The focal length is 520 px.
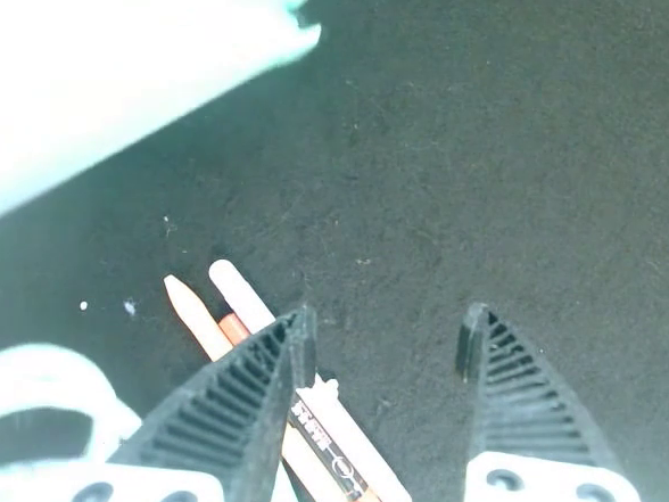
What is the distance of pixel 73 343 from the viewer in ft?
0.818

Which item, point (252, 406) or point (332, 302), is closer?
point (252, 406)

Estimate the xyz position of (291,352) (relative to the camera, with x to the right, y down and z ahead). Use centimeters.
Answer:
(-1.0, 2.5, 12.6)

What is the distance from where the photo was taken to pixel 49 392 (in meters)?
0.247

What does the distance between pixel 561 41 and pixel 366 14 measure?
105mm

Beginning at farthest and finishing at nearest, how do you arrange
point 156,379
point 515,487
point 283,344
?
point 156,379 → point 283,344 → point 515,487

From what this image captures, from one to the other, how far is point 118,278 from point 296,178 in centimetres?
9.9

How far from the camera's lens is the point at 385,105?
26.5cm

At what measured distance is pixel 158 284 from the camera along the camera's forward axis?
0.832 ft

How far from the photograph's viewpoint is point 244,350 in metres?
0.117

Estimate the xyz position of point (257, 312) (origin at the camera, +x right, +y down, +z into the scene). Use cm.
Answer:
(-3.7, 3.0, 25.0)

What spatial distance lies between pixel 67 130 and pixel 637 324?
12.00 inches

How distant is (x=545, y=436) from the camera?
88 mm

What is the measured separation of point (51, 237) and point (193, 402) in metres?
0.192

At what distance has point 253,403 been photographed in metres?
0.101

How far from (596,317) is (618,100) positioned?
11.6 centimetres

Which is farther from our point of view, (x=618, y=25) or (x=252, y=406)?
(x=618, y=25)

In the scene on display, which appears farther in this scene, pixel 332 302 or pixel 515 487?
pixel 332 302

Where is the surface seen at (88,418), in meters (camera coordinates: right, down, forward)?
(-0.117, 0.079, 0.248)

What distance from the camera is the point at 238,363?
11.2cm

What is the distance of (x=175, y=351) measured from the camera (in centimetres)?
25.3

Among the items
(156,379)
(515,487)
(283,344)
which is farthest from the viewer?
(156,379)

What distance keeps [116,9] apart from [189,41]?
0.128ft
